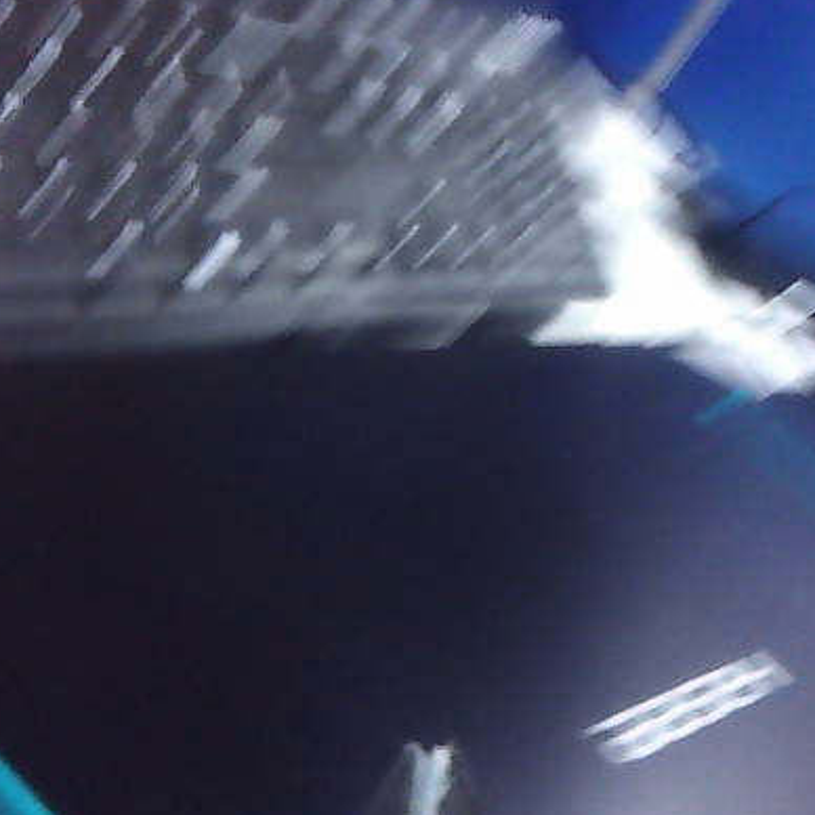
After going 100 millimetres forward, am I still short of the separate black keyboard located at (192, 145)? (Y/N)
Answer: Y.
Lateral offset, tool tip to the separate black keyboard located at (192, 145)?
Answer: 9.8 centimetres left.
